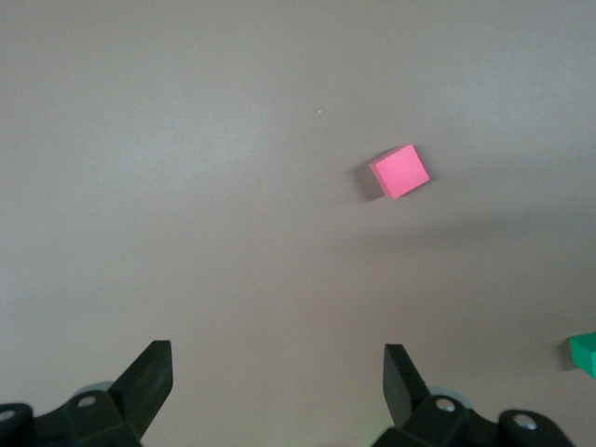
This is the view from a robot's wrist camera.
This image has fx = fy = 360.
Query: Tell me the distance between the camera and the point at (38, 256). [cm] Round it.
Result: 64 centimetres
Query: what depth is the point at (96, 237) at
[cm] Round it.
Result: 62 centimetres
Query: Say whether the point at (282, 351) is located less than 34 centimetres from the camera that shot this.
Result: no
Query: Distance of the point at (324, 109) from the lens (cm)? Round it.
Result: 57 centimetres
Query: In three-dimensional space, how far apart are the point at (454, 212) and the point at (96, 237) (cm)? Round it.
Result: 61 centimetres
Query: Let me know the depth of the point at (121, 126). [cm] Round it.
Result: 59 centimetres
